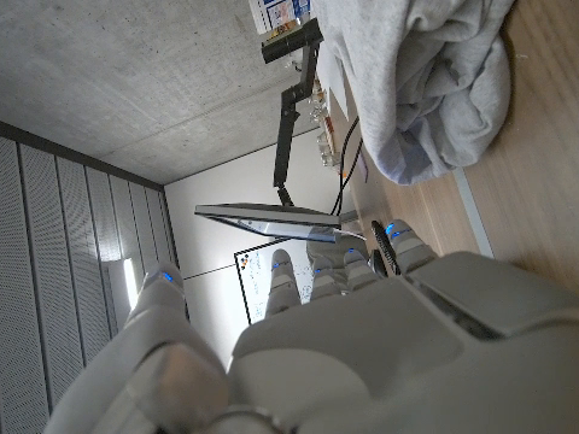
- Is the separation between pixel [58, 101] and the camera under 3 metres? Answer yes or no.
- Yes.
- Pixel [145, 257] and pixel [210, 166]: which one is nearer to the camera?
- Pixel [145, 257].
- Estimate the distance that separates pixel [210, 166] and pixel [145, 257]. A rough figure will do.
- About 1.0 metres.
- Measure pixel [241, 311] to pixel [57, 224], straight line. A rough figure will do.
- About 1.5 metres.
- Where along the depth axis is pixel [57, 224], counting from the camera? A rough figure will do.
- About 1.4 metres.
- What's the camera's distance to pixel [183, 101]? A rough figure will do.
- About 1.6 metres.
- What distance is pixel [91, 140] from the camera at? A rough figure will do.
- About 1.6 metres.
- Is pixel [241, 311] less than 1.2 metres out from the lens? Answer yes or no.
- No.
